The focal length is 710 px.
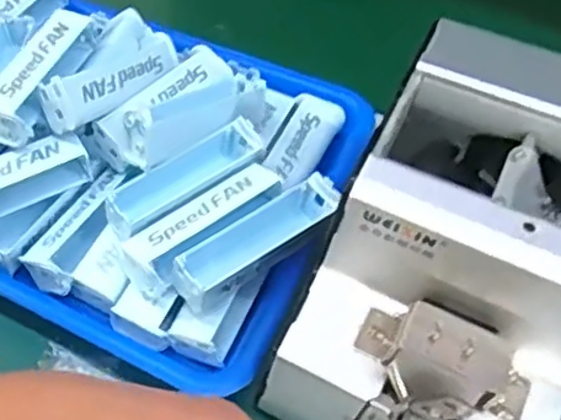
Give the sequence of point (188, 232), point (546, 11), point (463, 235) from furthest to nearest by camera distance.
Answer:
1. point (546, 11)
2. point (188, 232)
3. point (463, 235)

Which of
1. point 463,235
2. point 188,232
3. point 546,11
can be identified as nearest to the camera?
point 463,235

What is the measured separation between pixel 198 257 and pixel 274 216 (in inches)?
2.17

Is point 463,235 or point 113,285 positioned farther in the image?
point 113,285

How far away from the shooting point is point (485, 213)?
32.1 cm

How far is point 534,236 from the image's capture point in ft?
1.04

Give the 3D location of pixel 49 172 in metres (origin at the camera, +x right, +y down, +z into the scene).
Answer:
(-0.139, -0.023, 0.410)

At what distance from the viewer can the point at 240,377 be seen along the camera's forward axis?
39.3 centimetres

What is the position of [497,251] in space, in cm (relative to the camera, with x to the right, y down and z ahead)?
(8.4, 1.7, 31.5)

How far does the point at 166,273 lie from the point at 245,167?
0.278 feet

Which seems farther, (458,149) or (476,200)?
(458,149)

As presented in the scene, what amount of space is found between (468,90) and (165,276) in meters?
0.18

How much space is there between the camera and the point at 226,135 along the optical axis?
1.452 feet

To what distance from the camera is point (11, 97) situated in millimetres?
402

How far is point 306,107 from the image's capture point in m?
0.50

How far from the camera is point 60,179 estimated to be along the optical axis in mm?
420

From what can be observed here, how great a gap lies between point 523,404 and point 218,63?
0.27m

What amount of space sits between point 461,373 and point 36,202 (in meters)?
0.25

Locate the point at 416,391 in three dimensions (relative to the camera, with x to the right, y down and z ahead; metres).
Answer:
(0.057, 0.081, 0.336)

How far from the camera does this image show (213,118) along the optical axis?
1.428 feet

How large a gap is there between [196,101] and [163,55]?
5.1cm

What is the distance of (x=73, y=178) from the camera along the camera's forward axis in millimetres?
426
